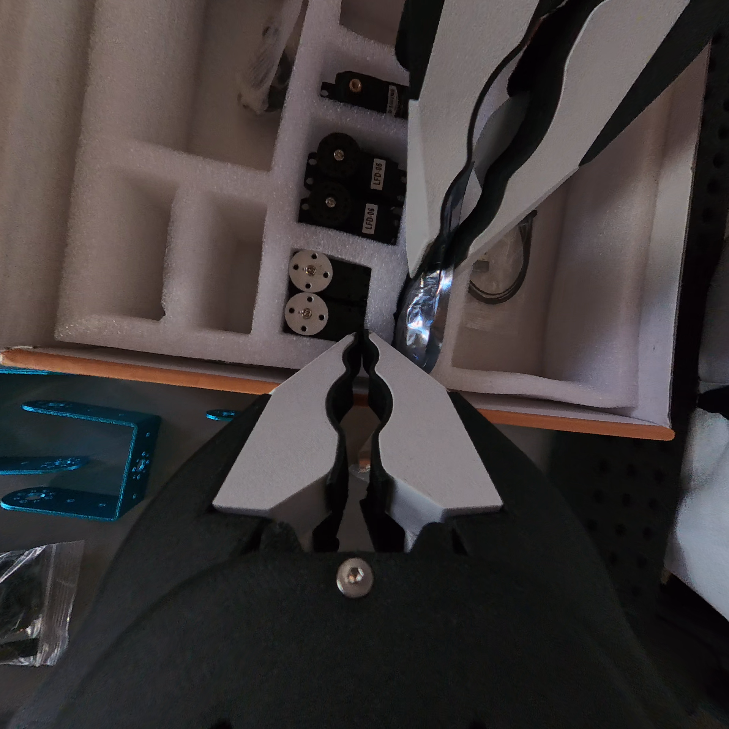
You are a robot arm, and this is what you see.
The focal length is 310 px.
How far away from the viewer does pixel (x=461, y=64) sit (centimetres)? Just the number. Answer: 9.1
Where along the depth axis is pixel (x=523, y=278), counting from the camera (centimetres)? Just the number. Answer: 21.4
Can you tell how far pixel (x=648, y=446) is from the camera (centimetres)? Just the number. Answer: 22.0
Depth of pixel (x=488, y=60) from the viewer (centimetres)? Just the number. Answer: 9.0
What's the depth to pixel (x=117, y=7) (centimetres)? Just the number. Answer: 12.6
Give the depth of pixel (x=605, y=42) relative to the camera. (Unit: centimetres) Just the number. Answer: 8.7
